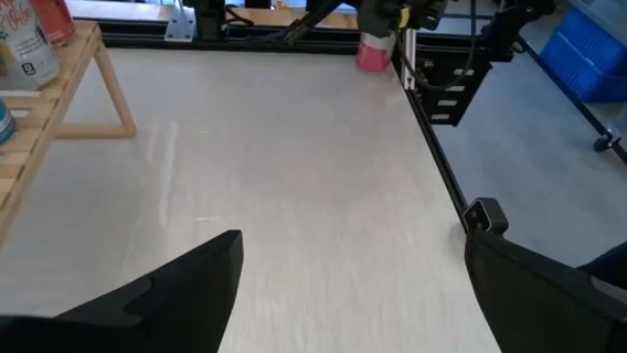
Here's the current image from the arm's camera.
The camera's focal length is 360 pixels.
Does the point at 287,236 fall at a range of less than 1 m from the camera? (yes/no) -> Yes.
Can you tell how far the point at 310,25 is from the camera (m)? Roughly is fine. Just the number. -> 0.69
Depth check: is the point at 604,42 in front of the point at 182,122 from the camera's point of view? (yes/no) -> No.
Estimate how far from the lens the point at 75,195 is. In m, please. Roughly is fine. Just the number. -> 0.46
